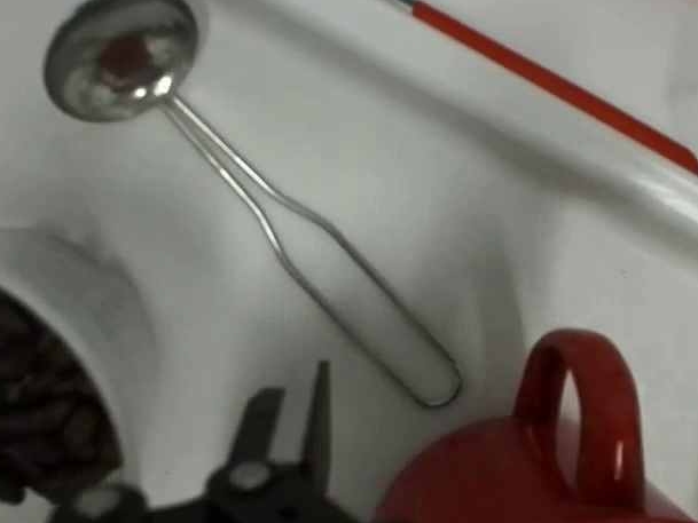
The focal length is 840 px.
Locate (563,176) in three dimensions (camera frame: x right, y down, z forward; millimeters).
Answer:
(53, -21, 207)

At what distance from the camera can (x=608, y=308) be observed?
0.22m

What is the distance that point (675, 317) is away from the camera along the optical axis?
21.9 cm

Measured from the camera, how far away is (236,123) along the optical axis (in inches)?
8.14

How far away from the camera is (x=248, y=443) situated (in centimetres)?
12.5

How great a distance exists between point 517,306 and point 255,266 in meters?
0.07

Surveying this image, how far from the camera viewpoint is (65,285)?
0.19m

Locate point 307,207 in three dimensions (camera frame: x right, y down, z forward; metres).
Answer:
(-0.010, -0.013, 0.211)

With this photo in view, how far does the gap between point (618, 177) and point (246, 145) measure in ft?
0.29

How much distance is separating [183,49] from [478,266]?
8.8cm

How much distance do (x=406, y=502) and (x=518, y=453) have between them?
3.0 centimetres

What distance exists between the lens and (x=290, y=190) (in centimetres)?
21.0

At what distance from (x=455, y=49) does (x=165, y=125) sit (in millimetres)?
73

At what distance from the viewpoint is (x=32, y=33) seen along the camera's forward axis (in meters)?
0.20

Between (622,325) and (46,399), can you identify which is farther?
(622,325)

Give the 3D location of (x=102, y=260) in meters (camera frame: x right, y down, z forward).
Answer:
(-0.060, 0.000, 0.211)

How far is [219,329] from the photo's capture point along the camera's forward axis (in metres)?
0.21

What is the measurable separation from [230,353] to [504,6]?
11.0cm

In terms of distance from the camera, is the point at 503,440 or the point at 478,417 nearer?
the point at 503,440

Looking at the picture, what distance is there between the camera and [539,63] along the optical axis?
20.9 centimetres
